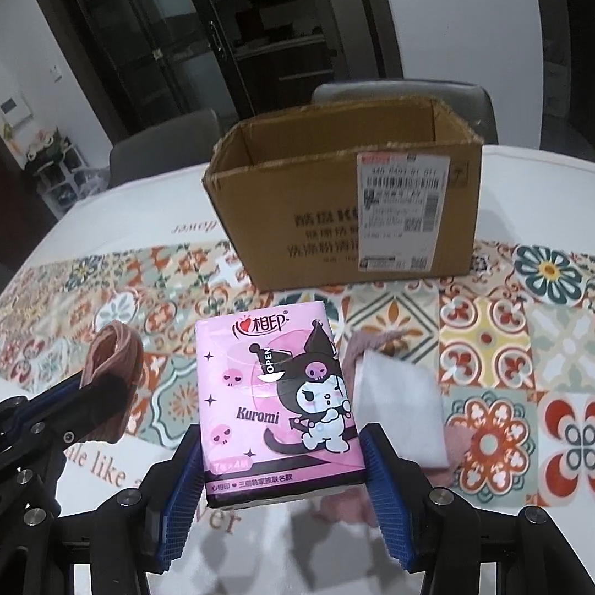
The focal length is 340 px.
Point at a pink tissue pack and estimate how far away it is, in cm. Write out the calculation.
Pixel: (279, 435)
Edges: (200, 416), (346, 393)
Span in pixels = sqrt((346 - 200)^2 + (416 - 393)^2) = 148 px
True span ≈ 4.7 cm
Distance from the camera = focal length * true span / span in pixels = 340 * 4.7 / 148 = 10.8 cm
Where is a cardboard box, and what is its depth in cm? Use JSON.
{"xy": [283, 182], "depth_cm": 24.9}
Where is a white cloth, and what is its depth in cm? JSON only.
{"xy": [396, 393], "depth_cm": 23.2}
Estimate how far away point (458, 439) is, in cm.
22.3
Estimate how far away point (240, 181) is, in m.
0.251
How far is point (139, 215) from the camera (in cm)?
61.2
